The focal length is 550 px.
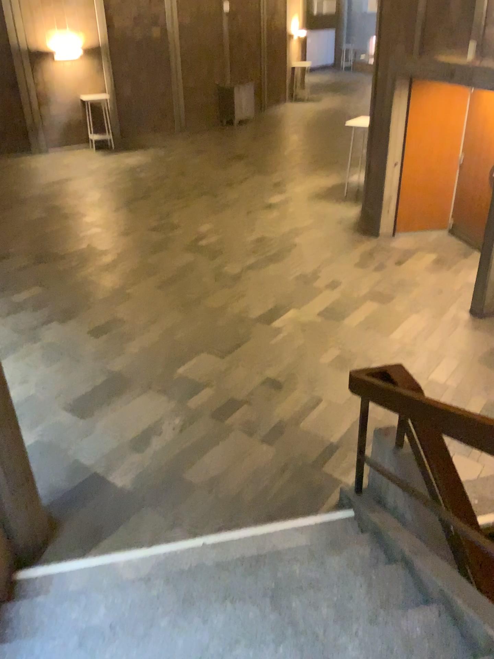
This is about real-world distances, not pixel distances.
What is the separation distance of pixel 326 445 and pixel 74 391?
7.12ft

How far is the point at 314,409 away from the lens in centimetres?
439

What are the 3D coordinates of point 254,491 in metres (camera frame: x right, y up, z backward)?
(0.06, -1.12, -3.62)

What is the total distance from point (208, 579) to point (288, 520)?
31.4 inches

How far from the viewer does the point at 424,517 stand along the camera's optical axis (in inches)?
118

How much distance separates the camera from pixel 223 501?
11.6 feet

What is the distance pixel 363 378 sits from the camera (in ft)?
10.1

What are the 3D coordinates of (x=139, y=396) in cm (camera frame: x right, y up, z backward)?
(-90, -62, -459)

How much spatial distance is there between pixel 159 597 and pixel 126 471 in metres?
1.32

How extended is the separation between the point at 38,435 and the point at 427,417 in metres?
3.05

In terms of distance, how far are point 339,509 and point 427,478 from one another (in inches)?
25.3

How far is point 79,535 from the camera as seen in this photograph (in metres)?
3.27

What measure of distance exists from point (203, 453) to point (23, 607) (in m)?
1.56

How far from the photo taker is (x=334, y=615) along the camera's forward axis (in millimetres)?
2305

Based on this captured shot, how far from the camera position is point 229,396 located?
457cm

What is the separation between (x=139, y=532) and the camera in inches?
130

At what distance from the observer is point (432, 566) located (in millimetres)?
2457

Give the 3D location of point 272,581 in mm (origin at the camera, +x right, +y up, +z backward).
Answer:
(129, -1250, -2637)
